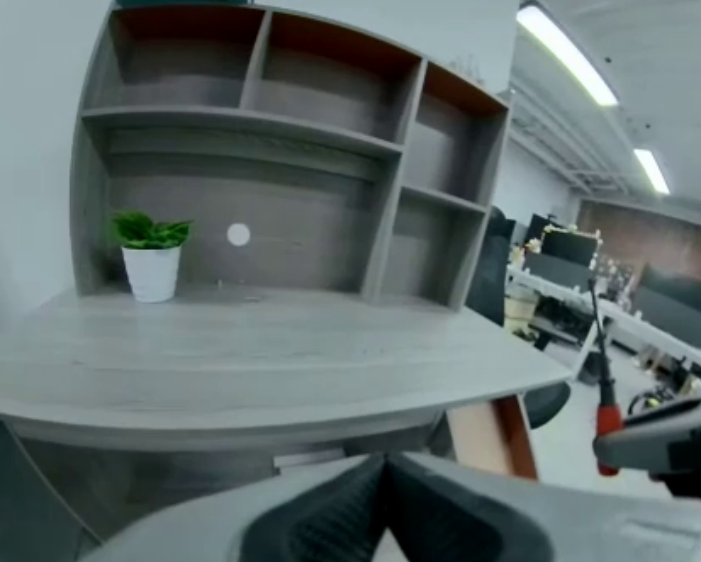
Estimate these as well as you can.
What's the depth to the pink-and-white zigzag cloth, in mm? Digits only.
pink-and-white zigzag cloth not visible
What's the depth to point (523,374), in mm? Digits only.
349
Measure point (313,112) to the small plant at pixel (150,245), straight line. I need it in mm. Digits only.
422
